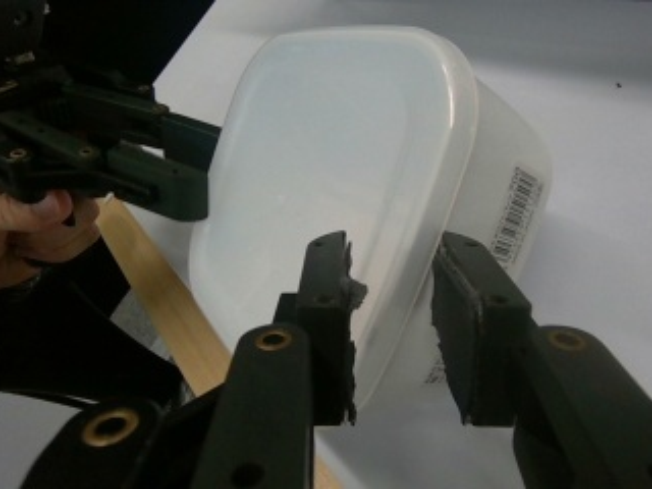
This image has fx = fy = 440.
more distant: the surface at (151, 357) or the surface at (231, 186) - the surface at (151, 357)
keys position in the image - not visible
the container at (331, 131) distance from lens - 13 cm
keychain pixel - keychain not found
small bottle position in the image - not in this picture
